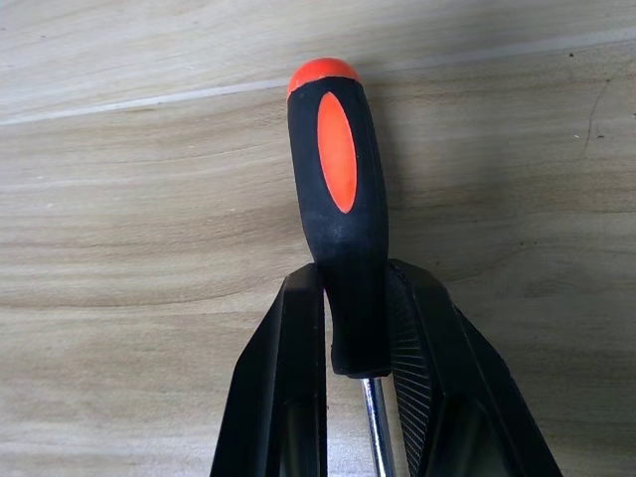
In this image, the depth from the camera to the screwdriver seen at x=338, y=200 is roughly 9 centimetres.
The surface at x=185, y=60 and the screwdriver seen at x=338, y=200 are 10 centimetres apart.
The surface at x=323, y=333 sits 7 centimetres from the camera.
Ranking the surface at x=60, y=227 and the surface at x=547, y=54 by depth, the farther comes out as the surface at x=60, y=227.
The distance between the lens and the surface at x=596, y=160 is 11 centimetres.
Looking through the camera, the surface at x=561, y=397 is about 10 centimetres away.
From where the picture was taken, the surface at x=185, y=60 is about 15 centimetres away.
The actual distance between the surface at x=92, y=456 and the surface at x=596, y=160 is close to 18 centimetres.
